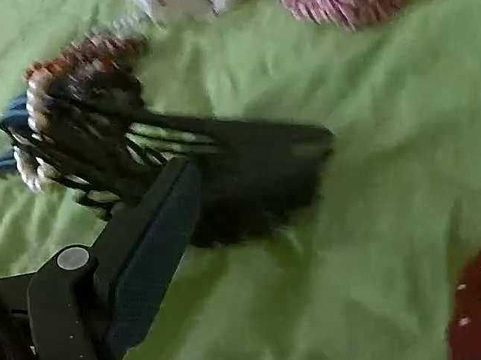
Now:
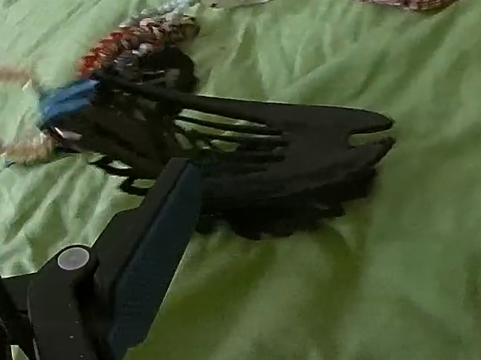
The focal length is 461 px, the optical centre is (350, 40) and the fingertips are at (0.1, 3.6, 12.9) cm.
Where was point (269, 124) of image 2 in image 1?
[218, 138]
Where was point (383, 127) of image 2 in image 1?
[325, 139]
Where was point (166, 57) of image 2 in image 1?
[116, 75]
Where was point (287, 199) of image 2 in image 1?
[238, 208]
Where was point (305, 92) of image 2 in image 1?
[250, 108]
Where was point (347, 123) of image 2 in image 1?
[291, 136]
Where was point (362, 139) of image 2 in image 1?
[305, 151]
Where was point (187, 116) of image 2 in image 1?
[138, 131]
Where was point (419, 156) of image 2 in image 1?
[359, 165]
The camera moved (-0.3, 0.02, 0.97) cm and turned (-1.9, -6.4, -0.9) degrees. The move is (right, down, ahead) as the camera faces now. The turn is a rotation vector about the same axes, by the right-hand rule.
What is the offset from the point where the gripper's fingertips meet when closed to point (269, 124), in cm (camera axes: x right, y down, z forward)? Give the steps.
Match in image 1: (218, 138)
Lens distortion: small
With the camera's turn undone = (218, 138) rotated by (1.9, 6.4, 0.9) degrees = (272, 118)
Disparity in y = 118 - 124 = -6 px, too small to triangulate
Depth ≈ 15.8 cm
Right of the camera = (x - centre x) * depth / focal length = (269 - 350) * 15.8 / 461 = -2.8 cm
Down from the camera = (y - centre y) * depth / focal length = (124 - 40) * 15.8 / 461 = 2.9 cm
From the fingertips = (right, down, depth) - fingertips = (-2.8, 2.9, 15.8) - (0.1, 3.6, 12.9) = (-2.9, -0.7, 2.9) cm
If I closed now, would that point be between the fingertips? no
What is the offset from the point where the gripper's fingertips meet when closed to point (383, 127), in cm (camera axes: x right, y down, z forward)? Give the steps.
Match in image 1: (325, 139)
Lens distortion: small
With the camera's turn undone = (325, 139) rotated by (1.9, 6.4, 0.9) degrees = (375, 123)
Disparity in x = 375 - 383 = -8 px, too small to triangulate
Depth ≈ 14.9 cm
Right of the camera = (x - centre x) * depth / focal length = (383 - 350) * 14.9 / 461 = 1.1 cm
Down from the camera = (y - centre y) * depth / focal length = (127 - 40) * 14.9 / 461 = 2.8 cm
From the fingertips = (right, down, depth) - fingertips = (1.1, 2.8, 14.9) - (0.1, 3.6, 12.9) = (1.0, -0.8, 2.0) cm
If I closed now, would that point be between the fingertips? no
